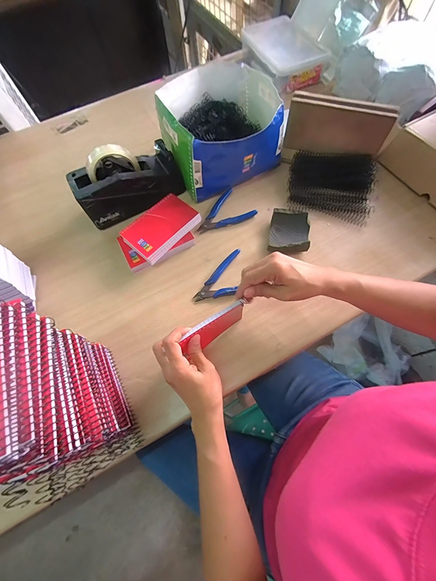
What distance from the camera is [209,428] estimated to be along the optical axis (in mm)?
326

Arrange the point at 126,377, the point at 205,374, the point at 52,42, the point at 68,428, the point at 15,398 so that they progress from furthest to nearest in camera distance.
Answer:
the point at 52,42 > the point at 126,377 > the point at 205,374 > the point at 68,428 > the point at 15,398

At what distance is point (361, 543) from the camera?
16.6 centimetres

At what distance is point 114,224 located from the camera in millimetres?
533

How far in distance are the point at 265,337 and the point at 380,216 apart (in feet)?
1.134

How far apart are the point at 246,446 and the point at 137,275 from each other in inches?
16.28

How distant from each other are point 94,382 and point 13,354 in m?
0.135

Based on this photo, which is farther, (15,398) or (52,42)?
(52,42)

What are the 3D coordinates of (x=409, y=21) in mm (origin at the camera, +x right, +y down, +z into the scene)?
(488, -685, 651)

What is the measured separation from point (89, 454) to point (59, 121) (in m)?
0.846

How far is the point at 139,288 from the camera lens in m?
0.471

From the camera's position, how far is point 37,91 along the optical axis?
6.393ft

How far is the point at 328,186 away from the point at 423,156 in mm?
186

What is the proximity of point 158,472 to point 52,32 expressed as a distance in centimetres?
259.8

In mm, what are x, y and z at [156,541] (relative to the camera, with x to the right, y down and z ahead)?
(-255, 1040, 1058)

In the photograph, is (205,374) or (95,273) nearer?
(205,374)

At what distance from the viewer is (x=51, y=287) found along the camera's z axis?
1.606 ft

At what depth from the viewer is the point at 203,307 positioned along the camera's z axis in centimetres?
45.2

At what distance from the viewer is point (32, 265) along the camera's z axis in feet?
1.666

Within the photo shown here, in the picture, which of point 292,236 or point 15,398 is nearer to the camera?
point 15,398

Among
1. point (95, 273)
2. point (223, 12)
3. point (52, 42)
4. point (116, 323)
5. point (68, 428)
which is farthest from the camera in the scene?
point (52, 42)

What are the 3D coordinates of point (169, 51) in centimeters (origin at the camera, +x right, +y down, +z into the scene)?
(-37.7, -186.0, 198.4)

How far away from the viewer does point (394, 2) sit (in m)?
0.628
